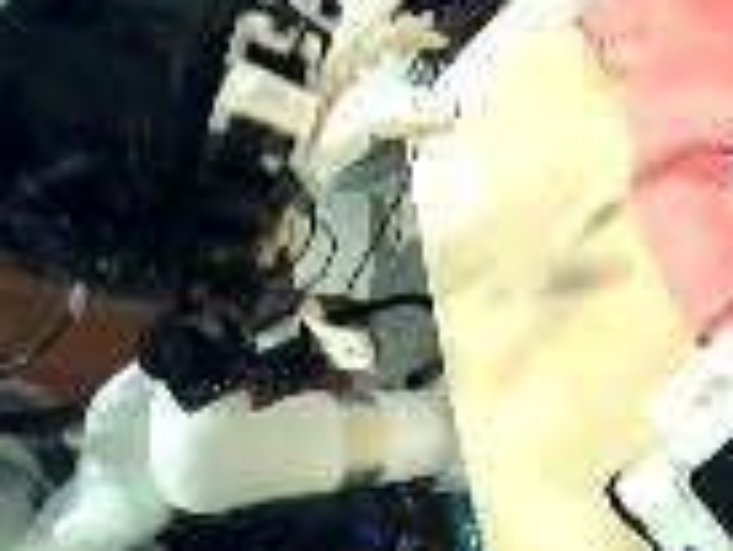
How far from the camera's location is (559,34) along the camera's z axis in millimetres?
322

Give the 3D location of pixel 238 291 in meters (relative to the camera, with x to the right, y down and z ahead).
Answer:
(-0.055, 0.007, 0.176)

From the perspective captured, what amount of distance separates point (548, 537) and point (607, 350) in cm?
16.7

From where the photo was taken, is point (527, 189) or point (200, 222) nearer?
point (200, 222)

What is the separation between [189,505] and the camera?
0.301 metres

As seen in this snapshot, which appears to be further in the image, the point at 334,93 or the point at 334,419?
the point at 334,419

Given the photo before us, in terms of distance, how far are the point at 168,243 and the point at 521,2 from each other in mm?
453

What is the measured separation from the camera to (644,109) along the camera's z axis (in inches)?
7.84

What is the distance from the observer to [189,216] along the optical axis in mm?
141

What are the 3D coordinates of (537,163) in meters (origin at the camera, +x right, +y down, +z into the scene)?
(0.152, -0.102, 0.333)

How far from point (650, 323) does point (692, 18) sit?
20.7cm

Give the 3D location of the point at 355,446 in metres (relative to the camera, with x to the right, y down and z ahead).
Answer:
(-0.015, 0.154, 0.360)

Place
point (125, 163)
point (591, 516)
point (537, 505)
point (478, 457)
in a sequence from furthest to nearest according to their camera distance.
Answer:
point (478, 457) > point (537, 505) > point (591, 516) > point (125, 163)

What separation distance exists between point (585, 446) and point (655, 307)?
11.8 centimetres

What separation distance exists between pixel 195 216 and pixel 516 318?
0.279 meters

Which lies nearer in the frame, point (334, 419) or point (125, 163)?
point (125, 163)

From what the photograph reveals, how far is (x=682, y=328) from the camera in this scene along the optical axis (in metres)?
0.202

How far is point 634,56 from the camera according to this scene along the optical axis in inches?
8.08

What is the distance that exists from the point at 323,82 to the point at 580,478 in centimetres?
30.6

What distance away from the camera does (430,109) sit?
12.6 cm

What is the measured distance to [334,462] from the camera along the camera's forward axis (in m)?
0.347

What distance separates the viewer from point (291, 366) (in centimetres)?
20.7

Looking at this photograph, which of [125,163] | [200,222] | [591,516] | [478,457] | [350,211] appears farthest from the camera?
[350,211]
